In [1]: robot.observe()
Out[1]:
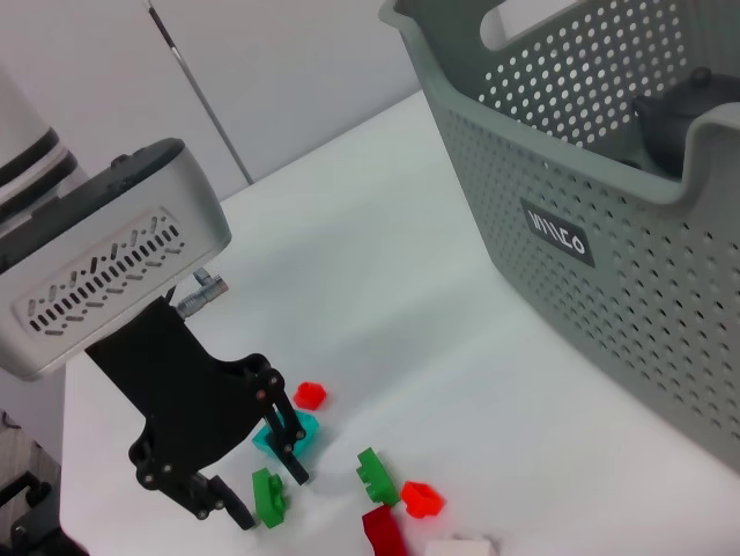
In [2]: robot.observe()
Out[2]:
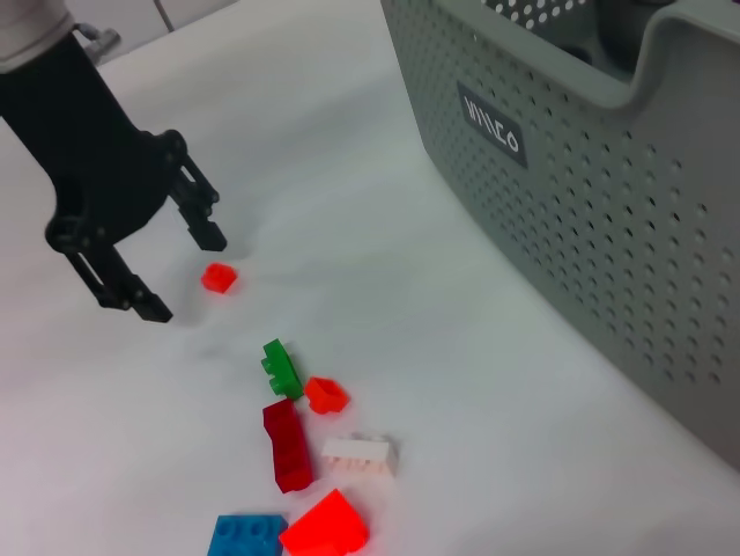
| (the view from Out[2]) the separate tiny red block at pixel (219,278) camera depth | 17 inches |
